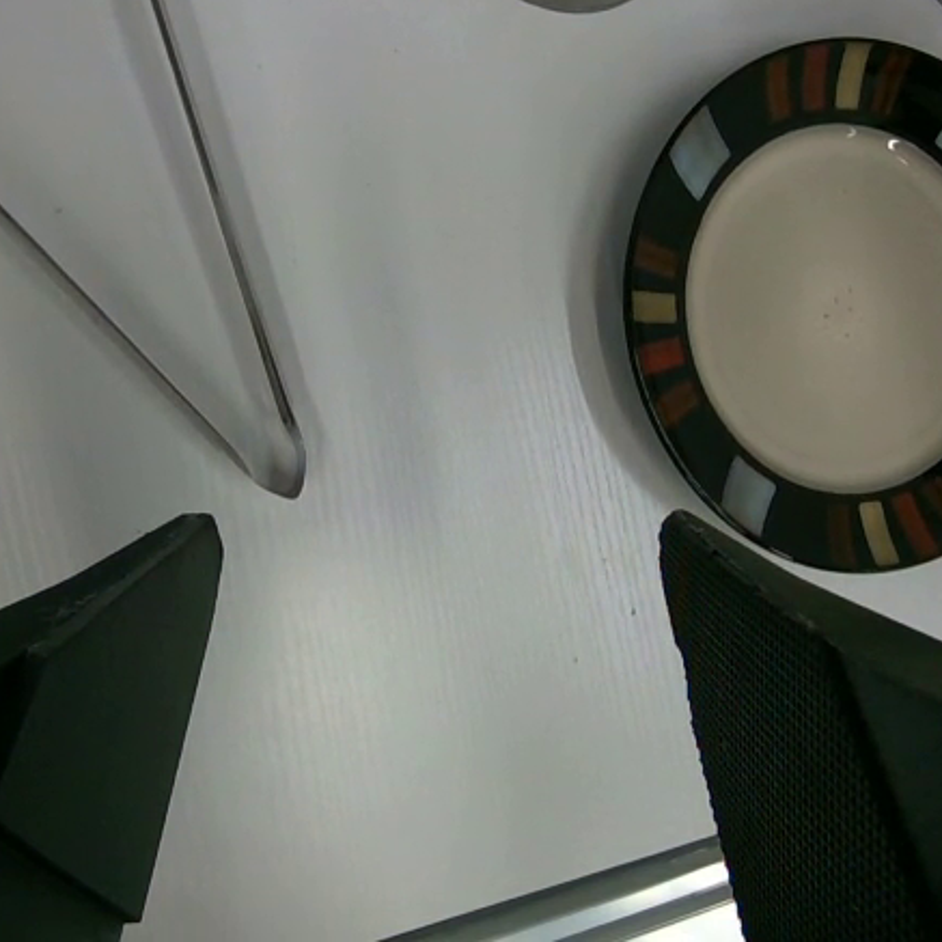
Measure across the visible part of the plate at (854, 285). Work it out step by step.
Physical span ≈ 22.1 cm
Edge pixels: (855, 39), (855, 570)
Span in pixels = 570 - 39 = 531 px
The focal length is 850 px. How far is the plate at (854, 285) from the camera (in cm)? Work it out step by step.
Distance from the camera = focal length × physical span / span in pixels = 850 × 22.1 / 531 = 35.4 cm
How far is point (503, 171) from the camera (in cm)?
34.0
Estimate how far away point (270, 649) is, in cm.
32.2
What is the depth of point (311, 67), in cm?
32.4
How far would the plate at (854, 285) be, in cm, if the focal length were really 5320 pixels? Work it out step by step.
Distance from the camera = focal length × physical span / span in pixels = 5320 × 22.1 / 531 = 221.4 cm
